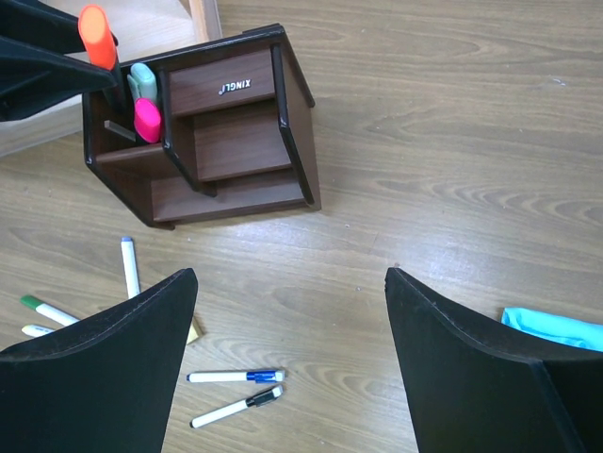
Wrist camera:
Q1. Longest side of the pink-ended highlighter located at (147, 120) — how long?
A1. 3.7 centimeters end to end.

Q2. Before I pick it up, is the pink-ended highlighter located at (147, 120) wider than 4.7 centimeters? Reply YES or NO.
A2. NO

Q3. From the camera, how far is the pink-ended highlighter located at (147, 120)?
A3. The pink-ended highlighter located at (147, 120) sits about 29.4 centimeters away.

